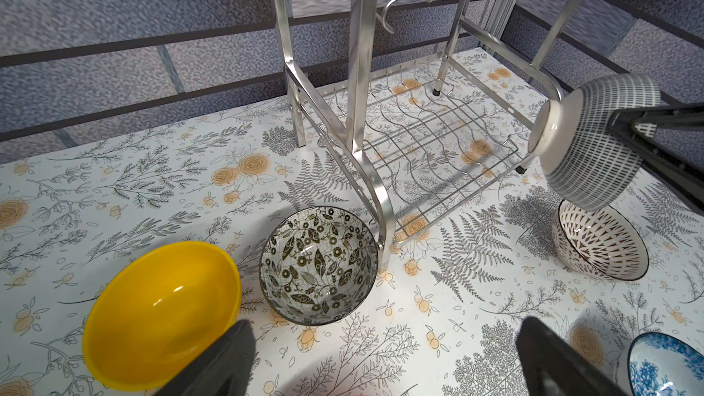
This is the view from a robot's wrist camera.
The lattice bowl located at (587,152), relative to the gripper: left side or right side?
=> right
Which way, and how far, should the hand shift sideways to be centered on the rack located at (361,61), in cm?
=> 1.5 cm to the left
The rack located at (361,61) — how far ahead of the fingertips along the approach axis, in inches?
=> 5.5 in
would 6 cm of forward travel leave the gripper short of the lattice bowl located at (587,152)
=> yes
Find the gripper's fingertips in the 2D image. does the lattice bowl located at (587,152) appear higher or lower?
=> higher
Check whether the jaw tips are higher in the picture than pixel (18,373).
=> yes
